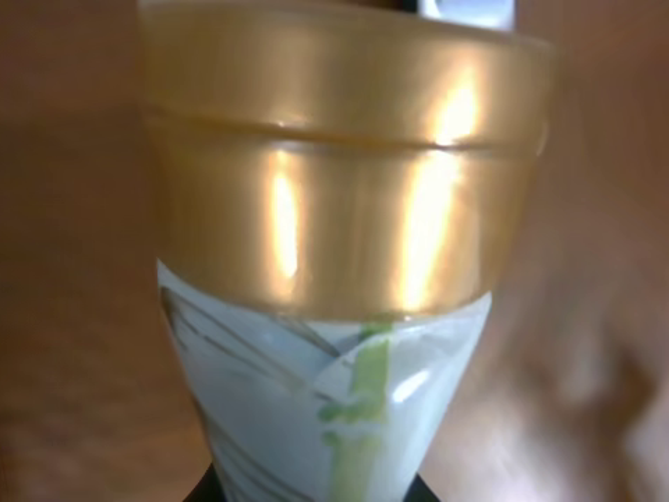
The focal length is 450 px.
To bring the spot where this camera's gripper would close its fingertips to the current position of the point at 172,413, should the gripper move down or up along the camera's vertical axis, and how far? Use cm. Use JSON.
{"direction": "down", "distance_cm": 10.7}

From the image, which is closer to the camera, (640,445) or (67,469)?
(67,469)

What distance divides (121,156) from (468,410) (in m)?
0.407

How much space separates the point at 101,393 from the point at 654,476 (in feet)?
1.890

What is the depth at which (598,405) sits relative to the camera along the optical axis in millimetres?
492

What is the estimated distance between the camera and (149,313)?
1.273 ft

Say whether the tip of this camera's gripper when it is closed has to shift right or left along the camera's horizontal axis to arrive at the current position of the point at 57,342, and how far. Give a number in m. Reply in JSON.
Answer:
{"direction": "left", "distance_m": 0.228}

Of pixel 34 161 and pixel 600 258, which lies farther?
pixel 600 258

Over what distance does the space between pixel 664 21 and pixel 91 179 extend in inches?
25.81

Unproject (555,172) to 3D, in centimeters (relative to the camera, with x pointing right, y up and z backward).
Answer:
(23.9, 8.5, -49.7)

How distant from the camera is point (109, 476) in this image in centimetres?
37.1

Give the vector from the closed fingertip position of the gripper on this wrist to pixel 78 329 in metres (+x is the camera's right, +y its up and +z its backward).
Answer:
(-0.212, -0.033, -0.278)

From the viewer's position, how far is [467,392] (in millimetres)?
456

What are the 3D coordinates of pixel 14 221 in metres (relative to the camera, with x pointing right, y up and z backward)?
(-0.268, 0.025, -0.366)

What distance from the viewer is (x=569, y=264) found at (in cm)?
49.4

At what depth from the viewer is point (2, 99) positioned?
14.54 inches

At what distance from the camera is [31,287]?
1.201ft

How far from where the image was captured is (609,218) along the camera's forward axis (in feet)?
1.675

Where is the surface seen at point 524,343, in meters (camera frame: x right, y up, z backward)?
(0.197, -0.096, -0.475)

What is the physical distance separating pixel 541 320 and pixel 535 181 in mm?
146

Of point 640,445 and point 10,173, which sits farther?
point 640,445

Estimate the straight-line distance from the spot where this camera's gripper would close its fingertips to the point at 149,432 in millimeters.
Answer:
348

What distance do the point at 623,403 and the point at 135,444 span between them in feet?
1.637

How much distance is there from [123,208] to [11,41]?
17.1cm

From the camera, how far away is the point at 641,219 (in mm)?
521
